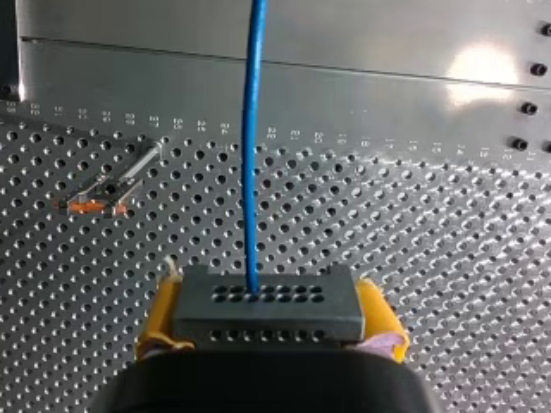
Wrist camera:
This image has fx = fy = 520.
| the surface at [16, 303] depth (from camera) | 19.3 inches |
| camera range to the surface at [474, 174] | 17.8 inches |
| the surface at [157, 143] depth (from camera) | 17.4 inches |
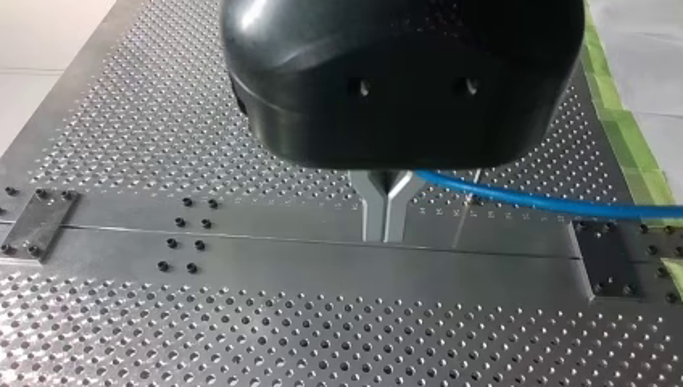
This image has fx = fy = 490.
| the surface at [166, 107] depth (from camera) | 27.2 inches |
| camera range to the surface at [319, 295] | 19.7 inches |
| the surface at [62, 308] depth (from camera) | 19.2 inches |
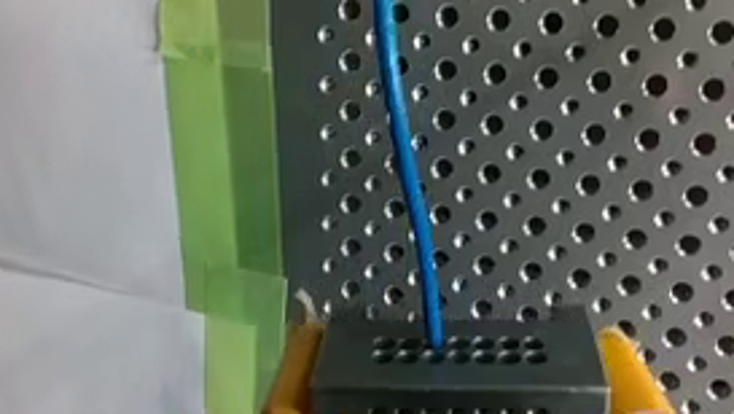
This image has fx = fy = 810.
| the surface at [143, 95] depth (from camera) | 14.6 inches |
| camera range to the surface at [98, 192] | 15.6 inches |
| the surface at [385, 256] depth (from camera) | 13.9 inches |
